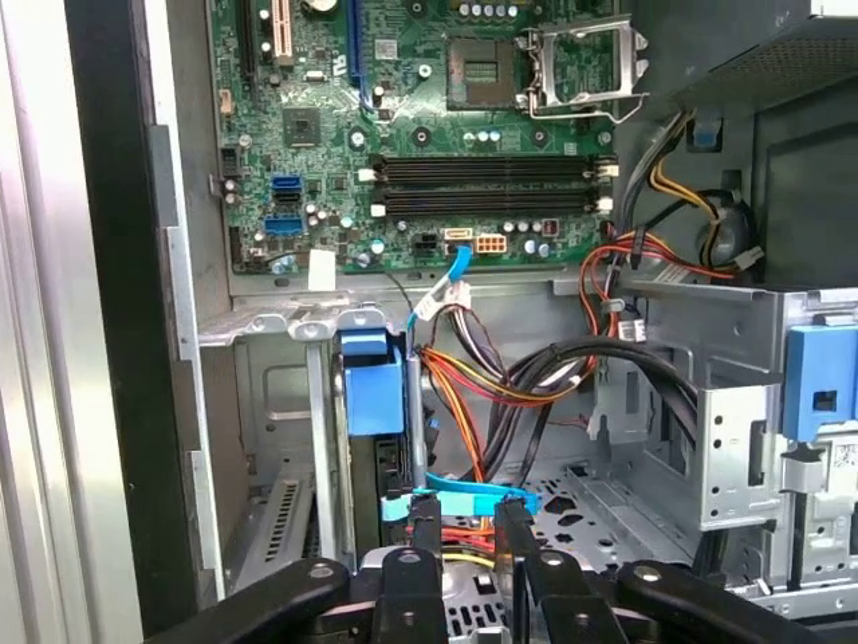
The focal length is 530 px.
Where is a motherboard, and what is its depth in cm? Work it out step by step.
Position in the image: (382, 144)
Edge pixels: (220, 138), (611, 131)
Size in pixels = √((611 − 220)² + (138 − 131)²) = 391 px
Real size ≈ 24.8 cm
Depth = focal length × real size / size in pixels = 530 × 24.8 / 391 = 33.6 cm
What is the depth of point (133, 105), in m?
0.164
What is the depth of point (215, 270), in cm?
30.5
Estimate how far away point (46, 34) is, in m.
0.312
